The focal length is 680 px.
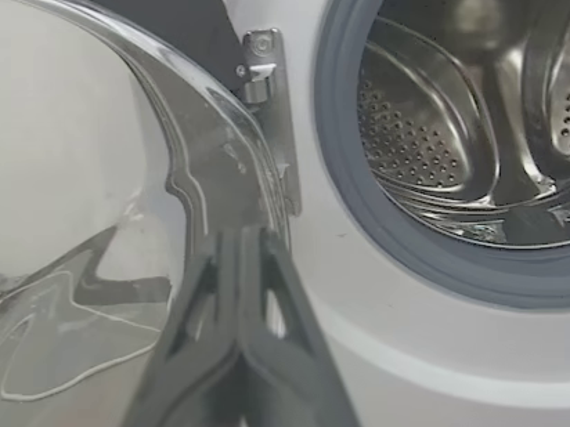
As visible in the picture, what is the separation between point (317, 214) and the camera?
0.53 metres

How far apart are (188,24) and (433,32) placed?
50.8 centimetres

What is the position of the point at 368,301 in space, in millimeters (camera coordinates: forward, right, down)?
(549, 67, 71)

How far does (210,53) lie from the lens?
39.6 centimetres

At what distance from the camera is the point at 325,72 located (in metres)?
0.48

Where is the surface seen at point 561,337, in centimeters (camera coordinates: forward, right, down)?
(54.1, 21.8, 9.9)

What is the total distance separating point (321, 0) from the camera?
1.518 feet

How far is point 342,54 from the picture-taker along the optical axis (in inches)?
18.69

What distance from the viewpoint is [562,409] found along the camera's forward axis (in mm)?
546

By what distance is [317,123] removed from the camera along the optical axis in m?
0.50

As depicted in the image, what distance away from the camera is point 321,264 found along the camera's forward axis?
0.54m

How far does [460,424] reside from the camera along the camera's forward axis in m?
0.56

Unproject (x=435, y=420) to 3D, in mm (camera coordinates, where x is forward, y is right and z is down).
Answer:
(566, 124, 172)
